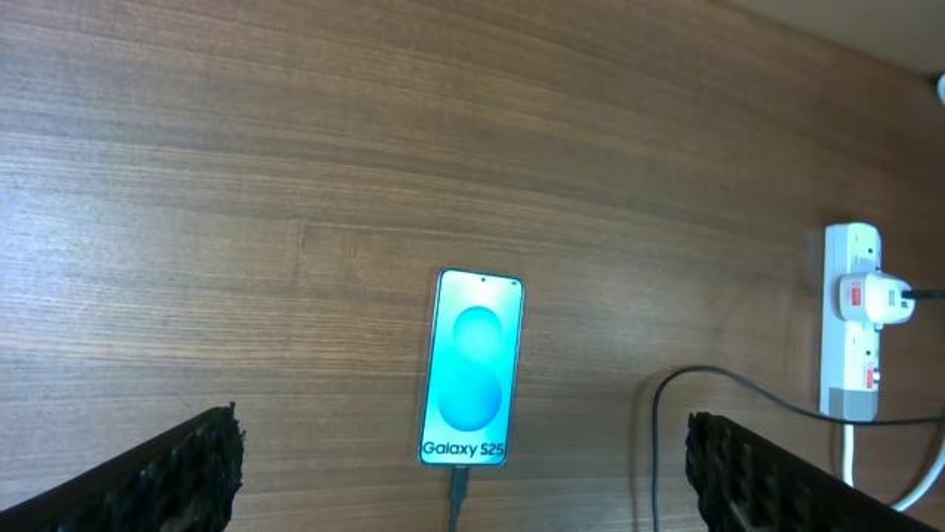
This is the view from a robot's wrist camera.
Which way is the phone at pixel [480, 297] from the fingertips, left or right, and how far (m)? Answer in a sentence.
Answer: The lateral offset of the phone at pixel [480, 297] from the gripper fingertips is 0.006 meters right.
Teleop check — nudging the hand 0.18 meters forward, would it still be short of the phone at pixel [480, 297]?
Answer: yes
